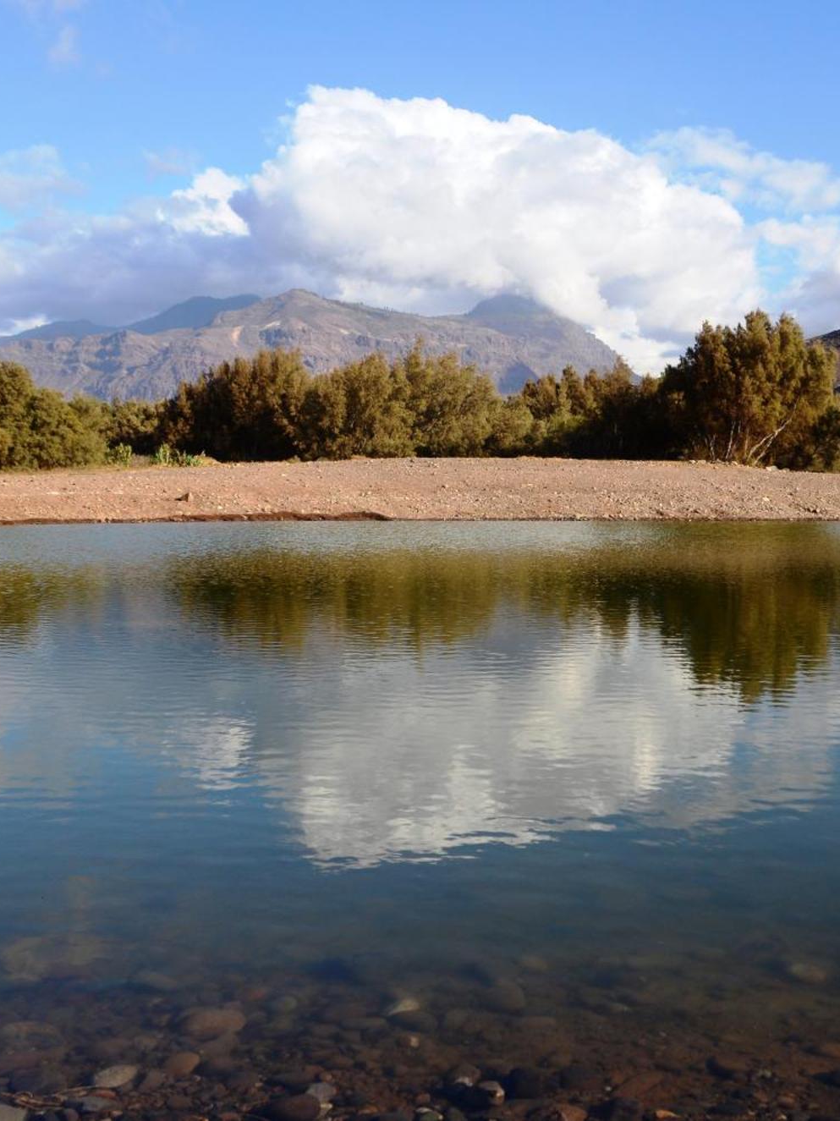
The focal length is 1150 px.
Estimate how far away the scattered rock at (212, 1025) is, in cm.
524.2
